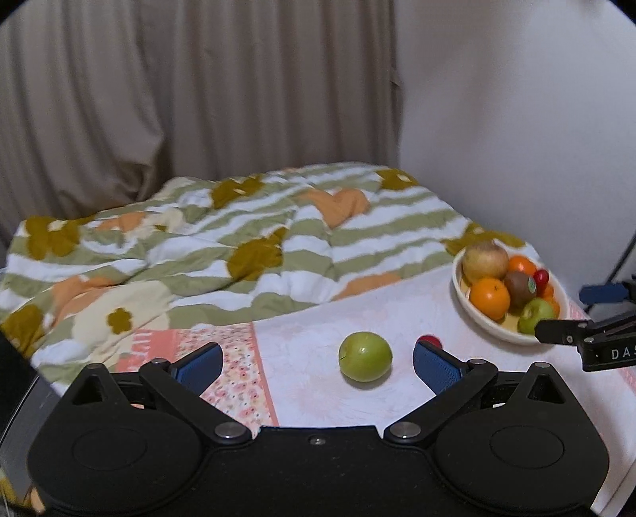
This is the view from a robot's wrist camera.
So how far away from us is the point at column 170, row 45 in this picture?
~79.8 cm.
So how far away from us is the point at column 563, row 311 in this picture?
~32.5 cm.
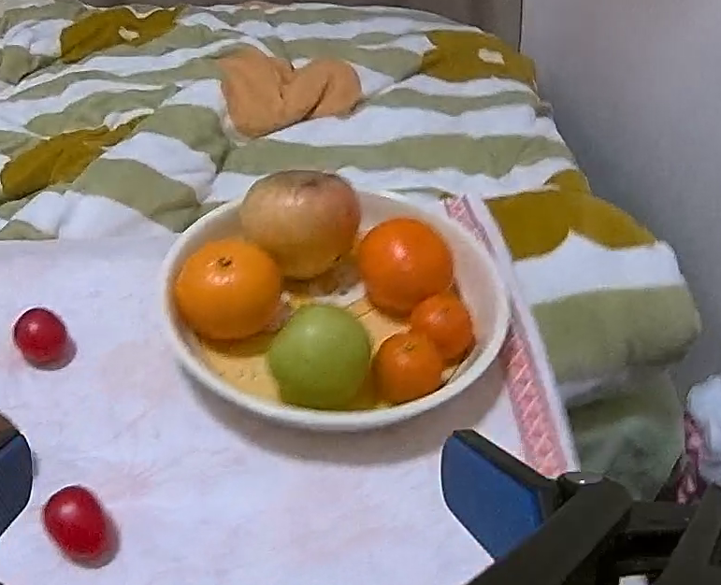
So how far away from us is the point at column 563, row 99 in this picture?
~126.9 cm.
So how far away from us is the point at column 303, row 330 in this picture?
~34.2 cm.
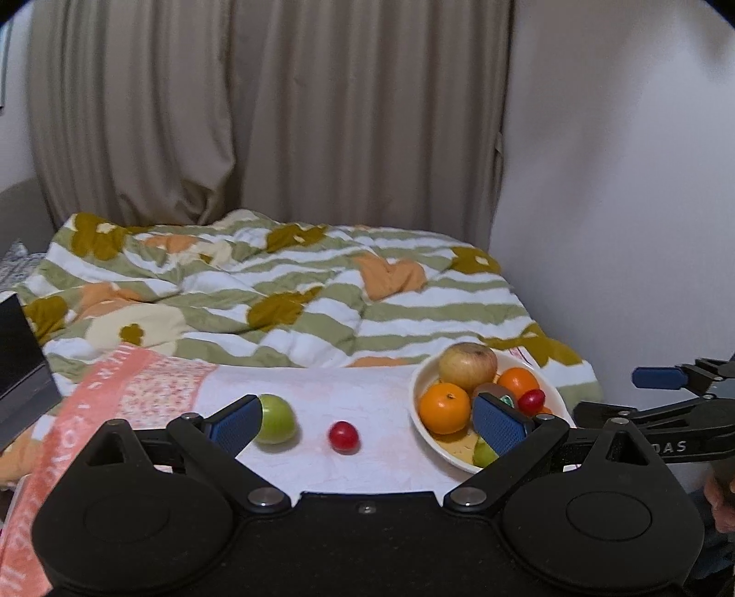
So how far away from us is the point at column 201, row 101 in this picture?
~97.1 cm.
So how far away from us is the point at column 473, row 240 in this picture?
~148.2 cm.
